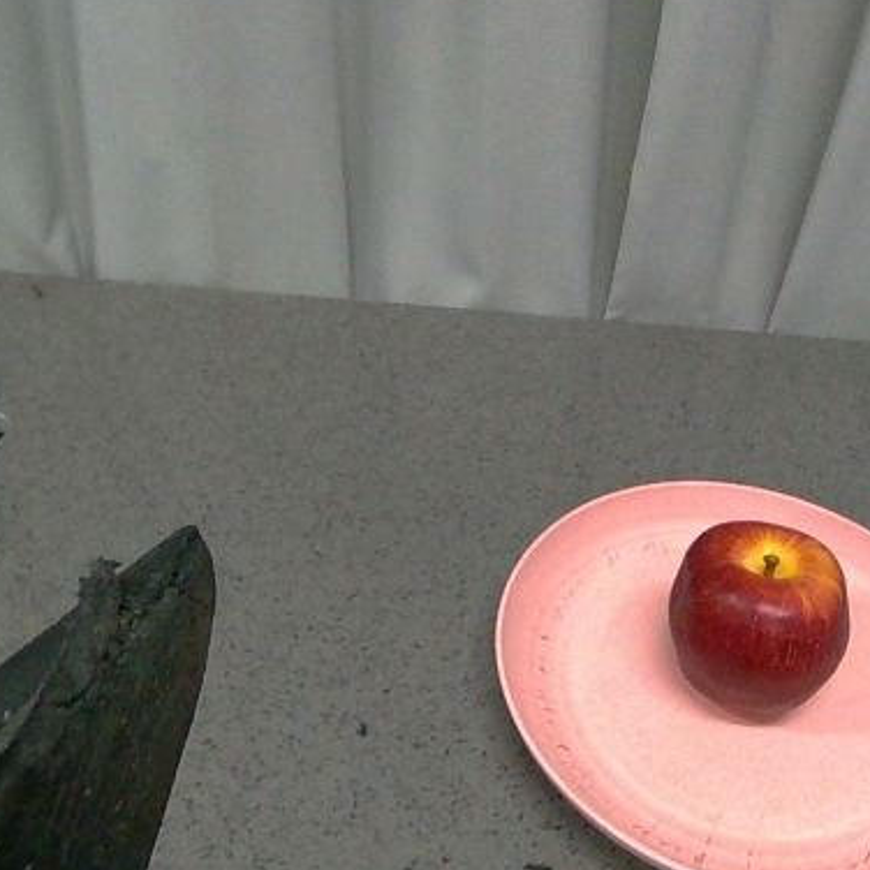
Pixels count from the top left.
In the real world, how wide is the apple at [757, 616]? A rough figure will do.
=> That'd be about 7 cm.
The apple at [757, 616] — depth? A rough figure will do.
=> Close to 37 cm.
